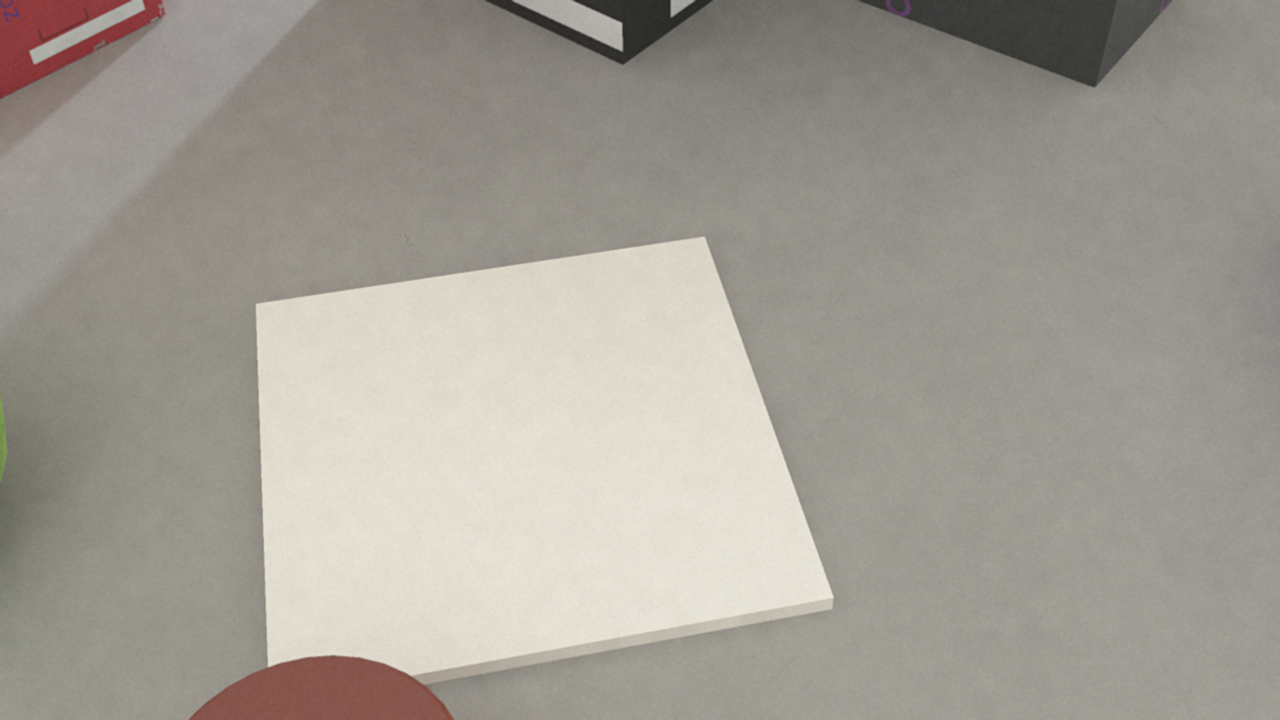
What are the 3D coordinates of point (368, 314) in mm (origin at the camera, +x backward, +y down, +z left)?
(-336, -10, 62)

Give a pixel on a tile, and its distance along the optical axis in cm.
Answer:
(521, 467), 30.3 cm

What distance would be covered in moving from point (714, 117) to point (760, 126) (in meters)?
0.013

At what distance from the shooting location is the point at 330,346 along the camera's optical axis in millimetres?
329

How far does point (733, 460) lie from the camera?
0.304m

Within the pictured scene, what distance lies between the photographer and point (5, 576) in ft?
0.955

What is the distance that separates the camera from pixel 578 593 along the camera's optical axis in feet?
0.923

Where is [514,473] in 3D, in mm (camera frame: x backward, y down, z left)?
(-302, 23, 26)

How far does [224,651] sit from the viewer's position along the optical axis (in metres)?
0.278

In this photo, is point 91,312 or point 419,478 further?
point 91,312

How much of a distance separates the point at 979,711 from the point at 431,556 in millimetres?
108

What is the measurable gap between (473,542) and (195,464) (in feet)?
0.216

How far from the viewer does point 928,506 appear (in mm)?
299

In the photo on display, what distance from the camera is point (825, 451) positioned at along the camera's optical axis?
0.310 metres

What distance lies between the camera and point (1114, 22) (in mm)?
384

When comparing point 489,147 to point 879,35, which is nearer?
point 489,147

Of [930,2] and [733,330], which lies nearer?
[733,330]

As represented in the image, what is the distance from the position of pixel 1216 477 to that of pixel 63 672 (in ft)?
0.760
